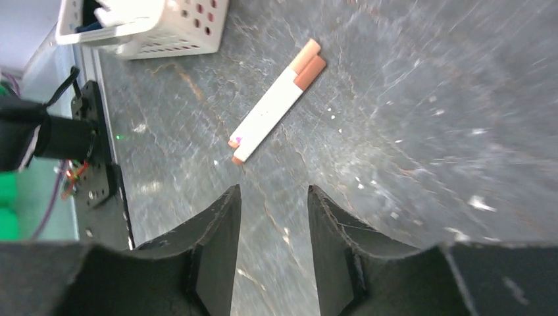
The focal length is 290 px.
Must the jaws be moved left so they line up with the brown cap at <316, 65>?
no
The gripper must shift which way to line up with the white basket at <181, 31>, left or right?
left
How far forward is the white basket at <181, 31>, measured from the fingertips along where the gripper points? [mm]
approximately 181 mm
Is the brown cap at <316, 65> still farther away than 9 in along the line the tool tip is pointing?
no
